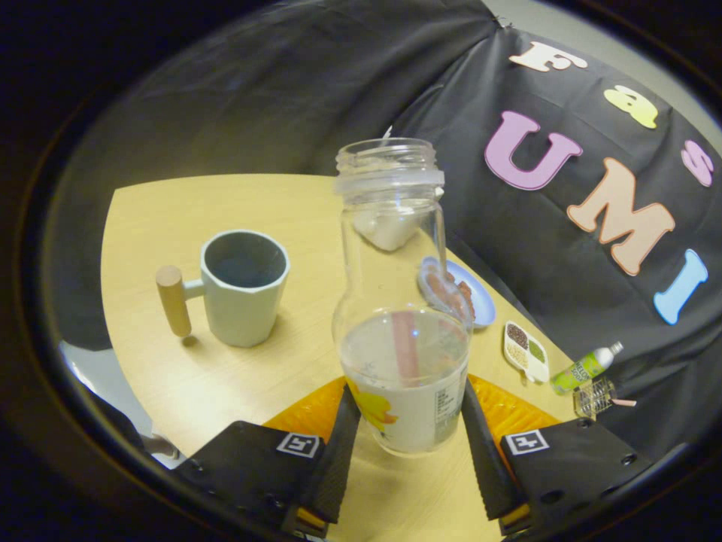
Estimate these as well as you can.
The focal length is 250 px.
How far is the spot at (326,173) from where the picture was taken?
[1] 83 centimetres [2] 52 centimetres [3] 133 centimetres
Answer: 1
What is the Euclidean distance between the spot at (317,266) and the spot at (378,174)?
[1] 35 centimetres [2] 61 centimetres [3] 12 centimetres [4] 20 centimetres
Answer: 1
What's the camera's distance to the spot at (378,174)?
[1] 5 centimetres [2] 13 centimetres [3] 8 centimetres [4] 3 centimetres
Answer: 3
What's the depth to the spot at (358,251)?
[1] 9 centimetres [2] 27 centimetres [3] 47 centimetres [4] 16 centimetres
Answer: 1
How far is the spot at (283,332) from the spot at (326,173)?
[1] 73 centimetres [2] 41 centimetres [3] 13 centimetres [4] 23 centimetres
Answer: 1
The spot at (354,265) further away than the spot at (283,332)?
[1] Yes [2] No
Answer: 2
